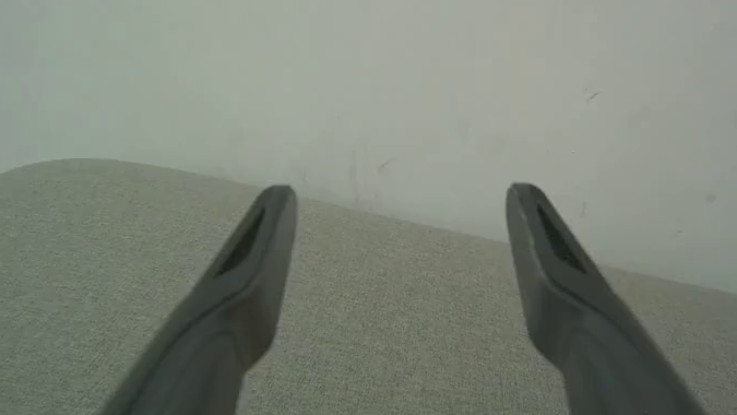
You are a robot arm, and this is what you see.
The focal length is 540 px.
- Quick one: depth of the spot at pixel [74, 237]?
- 39.4 cm.
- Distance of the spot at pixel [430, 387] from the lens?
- 30.1 cm.
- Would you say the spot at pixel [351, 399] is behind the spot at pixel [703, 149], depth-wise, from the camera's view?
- No.
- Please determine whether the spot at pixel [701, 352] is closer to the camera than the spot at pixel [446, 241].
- Yes.
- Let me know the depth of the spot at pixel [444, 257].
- 42.1 cm.
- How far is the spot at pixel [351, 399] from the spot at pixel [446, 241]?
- 18.3 cm.
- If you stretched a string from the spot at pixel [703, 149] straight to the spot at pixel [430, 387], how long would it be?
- 41.2 cm.
